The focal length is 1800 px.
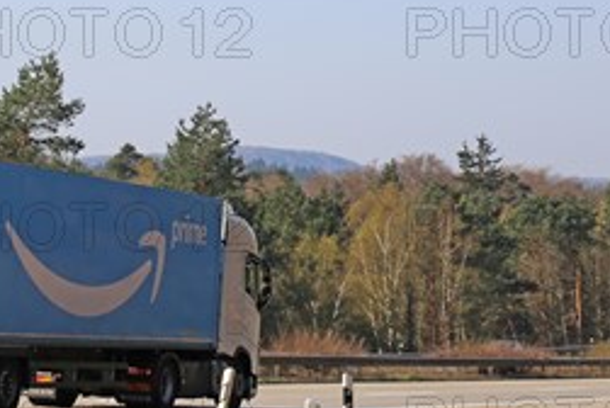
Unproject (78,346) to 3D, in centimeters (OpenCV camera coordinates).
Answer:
(-338, 213, 2695)

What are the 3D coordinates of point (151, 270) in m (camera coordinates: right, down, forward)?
(-2.45, 1.07, 28.88)

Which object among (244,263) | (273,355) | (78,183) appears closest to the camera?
(78,183)

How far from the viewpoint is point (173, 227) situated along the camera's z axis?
29.7m

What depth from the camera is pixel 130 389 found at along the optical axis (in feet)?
96.4

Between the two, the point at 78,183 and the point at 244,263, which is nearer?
the point at 78,183

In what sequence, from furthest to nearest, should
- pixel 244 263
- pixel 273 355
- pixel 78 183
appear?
pixel 273 355 > pixel 244 263 > pixel 78 183

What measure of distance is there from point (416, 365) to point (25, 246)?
1330 inches

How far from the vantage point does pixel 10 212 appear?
975 inches

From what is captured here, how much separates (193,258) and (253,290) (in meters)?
2.85

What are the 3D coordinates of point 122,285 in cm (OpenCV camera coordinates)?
(-283, 127, 2800)

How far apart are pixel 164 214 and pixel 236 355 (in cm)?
413

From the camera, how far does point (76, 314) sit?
26.7 meters

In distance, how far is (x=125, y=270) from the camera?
28.0 m

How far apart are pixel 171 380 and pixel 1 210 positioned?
6673 millimetres

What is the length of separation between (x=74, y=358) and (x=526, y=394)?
21.9 m

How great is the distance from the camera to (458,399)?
43.0m

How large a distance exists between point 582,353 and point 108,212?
54.1 m

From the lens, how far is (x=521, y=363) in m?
59.4

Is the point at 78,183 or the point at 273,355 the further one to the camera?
the point at 273,355

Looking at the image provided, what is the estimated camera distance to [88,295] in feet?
88.8

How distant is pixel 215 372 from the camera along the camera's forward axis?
31495 millimetres
